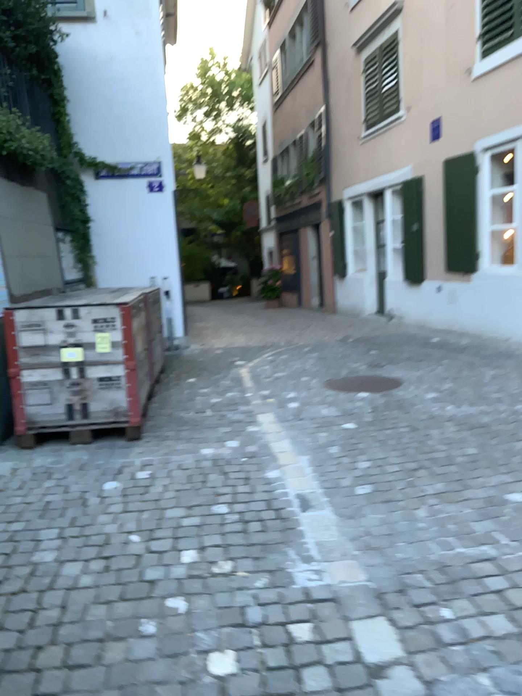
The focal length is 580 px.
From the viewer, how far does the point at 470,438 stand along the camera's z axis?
3516mm

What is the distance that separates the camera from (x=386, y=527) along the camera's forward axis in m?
2.58

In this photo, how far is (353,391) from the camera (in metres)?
4.82

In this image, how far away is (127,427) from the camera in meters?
4.02

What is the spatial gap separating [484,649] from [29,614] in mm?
1544

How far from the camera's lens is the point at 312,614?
2.00m

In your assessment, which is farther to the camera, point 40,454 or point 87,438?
point 87,438

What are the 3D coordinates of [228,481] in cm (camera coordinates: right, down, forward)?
(-17, 77, 318)

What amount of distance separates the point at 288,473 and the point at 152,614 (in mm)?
1344

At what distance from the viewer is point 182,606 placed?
2.08 metres

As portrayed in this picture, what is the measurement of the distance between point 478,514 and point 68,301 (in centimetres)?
278

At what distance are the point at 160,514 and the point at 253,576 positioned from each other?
726 mm

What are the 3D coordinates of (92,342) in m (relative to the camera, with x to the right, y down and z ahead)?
(-1.12, 0.01, 3.89)

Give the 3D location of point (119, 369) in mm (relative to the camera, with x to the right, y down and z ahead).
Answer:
(-946, 198, 3920)

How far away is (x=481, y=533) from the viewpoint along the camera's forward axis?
246 cm

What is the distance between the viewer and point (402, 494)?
288cm

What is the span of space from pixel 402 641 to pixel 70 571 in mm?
1314

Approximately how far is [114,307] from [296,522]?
1.97 metres

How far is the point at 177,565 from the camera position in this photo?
92.4 inches
